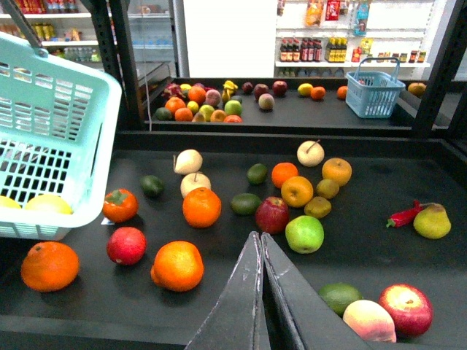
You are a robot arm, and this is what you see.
<question>Loading items starting from the right side of the image, is the pear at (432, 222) loaded before or after the lime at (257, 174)?</question>
<answer>Before</answer>
<question>If a finger tracing straight across the picture must touch the pear before the lime, does it start from the left or right?</question>
<answer>Right</answer>
<question>Pulled directly away from the camera, would the lime lead the way ahead of the orange at (177, 270)?</question>
<answer>Yes</answer>
